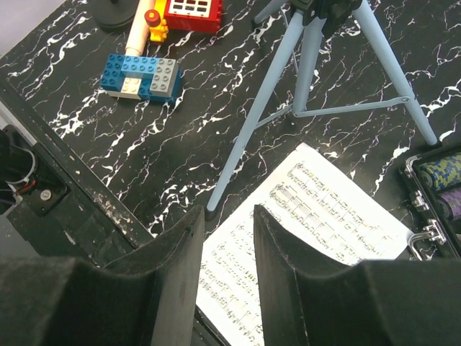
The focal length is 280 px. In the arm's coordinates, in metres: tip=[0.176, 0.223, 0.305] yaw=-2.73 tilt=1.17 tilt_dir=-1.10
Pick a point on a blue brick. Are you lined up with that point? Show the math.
Blue brick: pixel (137, 66)
Spot straight below the gripper: (256, 246)
Gap right in the image ~ -0.199 m
Gap up in the image ~ 0.303 m
Image right, in the arm's axes = (cos(yaw), sin(yaw)) = (cos(-2.73), sin(-2.73)) = (-0.916, -0.400)
Image up, in the arm's axes = (-sin(yaw), cos(yaw)) = (0.400, -0.916)
Move = gap right * image right + gap up * image up = -0.199 * (-0.916, -0.400) + 0.303 * (0.400, -0.916) = (0.303, -0.198) m
New position = tip + move = (0.176, 0.223) + (0.303, -0.198) = (0.479, 0.025) m
Length of the move = sqrt(0.303**2 + (-0.198)**2) = 0.362 m
Lined up (within 0.02 m)? 0.362 >= 0.02, so no
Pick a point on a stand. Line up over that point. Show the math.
Stand: pixel (306, 21)
Spot straight below the gripper: (256, 246)
Gap right in the image ~ 0.058 m
Gap up in the image ~ 0.167 m
Image right, in the arm's axes = (cos(yaw), sin(yaw)) = (cos(-2.73), sin(-2.73)) = (-0.916, -0.400)
Image up, in the arm's axes = (-sin(yaw), cos(yaw)) = (0.400, -0.916)
Move = gap right * image right + gap up * image up = 0.058 * (-0.916, -0.400) + 0.167 * (0.400, -0.916) = (0.014, -0.176) m
New position = tip + move = (0.176, 0.223) + (0.014, -0.176) = (0.190, 0.047) m
Length of the move = sqrt(0.014**2 + (-0.176)**2) = 0.177 m
Lined up already (within 0.02 m)? 0.177 >= 0.02, so no
